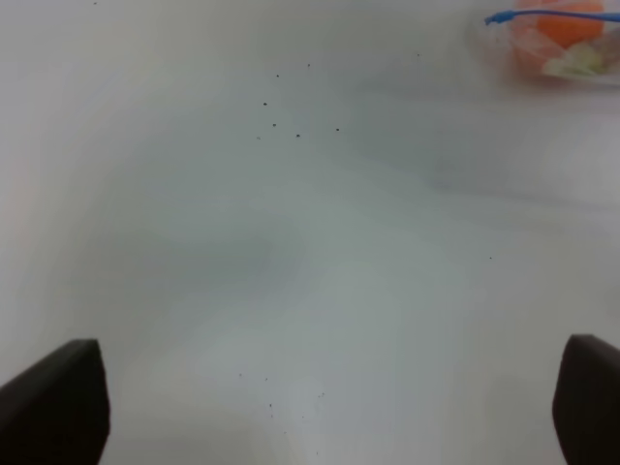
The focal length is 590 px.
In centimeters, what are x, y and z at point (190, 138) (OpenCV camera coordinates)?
(-7.8, -6.0, 38.9)

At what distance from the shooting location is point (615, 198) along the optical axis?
355 mm

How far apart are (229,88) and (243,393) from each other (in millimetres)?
198

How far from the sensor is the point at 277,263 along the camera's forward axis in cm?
36.3

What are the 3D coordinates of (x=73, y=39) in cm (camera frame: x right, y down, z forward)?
(-16.5, -13.3, 41.6)

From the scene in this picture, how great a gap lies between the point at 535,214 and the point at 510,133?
0.177ft

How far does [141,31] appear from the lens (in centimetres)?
41.3

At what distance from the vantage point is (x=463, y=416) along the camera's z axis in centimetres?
33.3

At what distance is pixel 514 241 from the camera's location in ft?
1.163

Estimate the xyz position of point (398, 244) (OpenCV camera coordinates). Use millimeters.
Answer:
(55, 9, 360)

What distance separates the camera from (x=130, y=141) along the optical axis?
392 millimetres

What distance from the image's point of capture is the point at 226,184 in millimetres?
379

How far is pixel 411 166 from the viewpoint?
0.372 m

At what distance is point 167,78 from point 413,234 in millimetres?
196

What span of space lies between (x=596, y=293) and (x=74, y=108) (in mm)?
350

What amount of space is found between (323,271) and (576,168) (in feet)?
0.548

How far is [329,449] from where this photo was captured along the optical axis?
333mm

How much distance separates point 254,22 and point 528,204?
0.715ft
